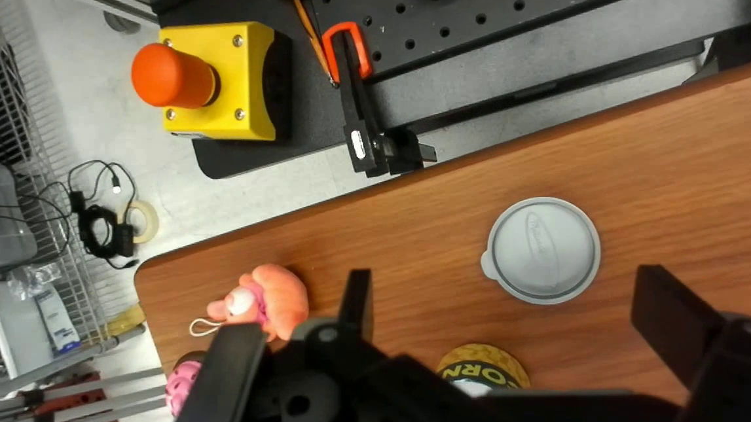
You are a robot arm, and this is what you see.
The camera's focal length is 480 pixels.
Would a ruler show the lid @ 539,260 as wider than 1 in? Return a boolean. True
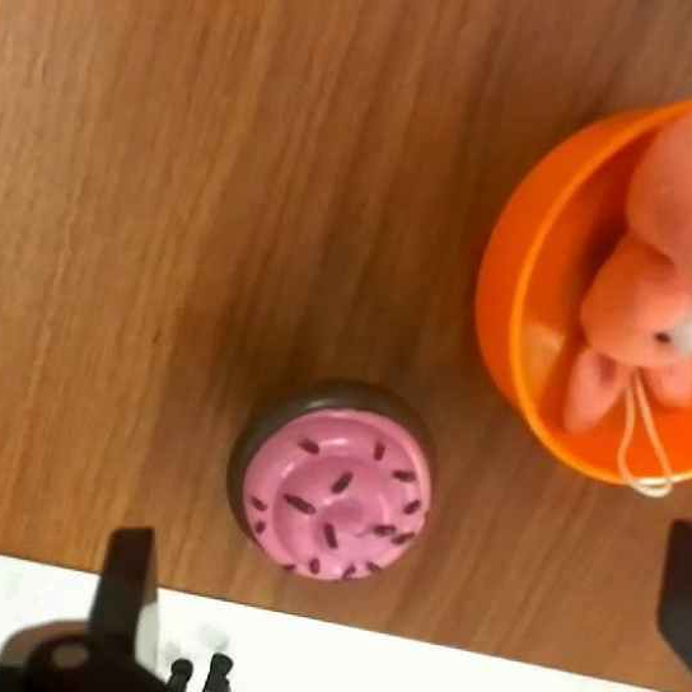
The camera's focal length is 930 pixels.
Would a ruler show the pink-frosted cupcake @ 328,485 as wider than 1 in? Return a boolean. True
